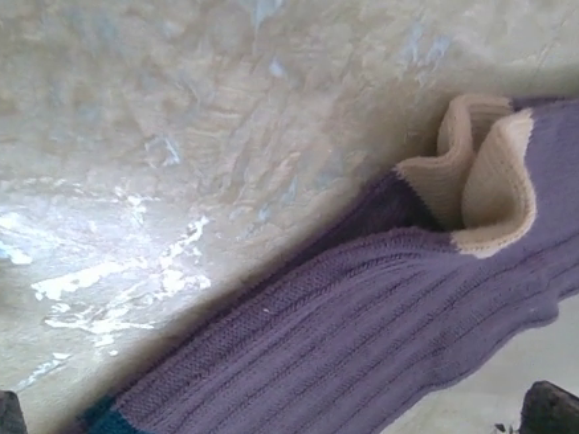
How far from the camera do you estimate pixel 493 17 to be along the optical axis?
135 mm

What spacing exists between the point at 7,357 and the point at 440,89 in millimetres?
126

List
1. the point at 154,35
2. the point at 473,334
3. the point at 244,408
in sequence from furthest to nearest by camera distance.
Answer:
the point at 473,334 → the point at 244,408 → the point at 154,35

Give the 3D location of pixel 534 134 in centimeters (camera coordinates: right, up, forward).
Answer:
(6.5, 2.2, 14.1)

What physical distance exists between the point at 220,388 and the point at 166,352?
18 millimetres

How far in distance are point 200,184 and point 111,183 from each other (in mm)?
20

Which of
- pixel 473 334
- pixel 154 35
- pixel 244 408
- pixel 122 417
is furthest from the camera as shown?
pixel 473 334

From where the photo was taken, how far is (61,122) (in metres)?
0.099

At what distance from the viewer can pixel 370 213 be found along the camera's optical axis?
140 millimetres

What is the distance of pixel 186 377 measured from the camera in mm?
129

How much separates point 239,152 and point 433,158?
0.166ft

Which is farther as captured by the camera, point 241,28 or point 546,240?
point 546,240

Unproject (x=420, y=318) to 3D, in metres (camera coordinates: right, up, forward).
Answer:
(0.041, -0.032, 0.162)

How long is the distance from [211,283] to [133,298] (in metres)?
0.020

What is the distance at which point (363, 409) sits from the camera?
0.171m

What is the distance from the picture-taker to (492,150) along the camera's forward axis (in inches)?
5.02

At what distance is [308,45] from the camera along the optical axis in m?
0.115

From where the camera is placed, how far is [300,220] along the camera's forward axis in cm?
13.6

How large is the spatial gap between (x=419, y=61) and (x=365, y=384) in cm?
9.8

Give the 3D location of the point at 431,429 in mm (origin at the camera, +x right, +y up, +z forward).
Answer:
(60, -90, 218)

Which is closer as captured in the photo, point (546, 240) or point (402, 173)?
point (402, 173)

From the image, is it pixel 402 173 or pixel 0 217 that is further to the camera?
pixel 402 173

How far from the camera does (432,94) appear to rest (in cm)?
13.8
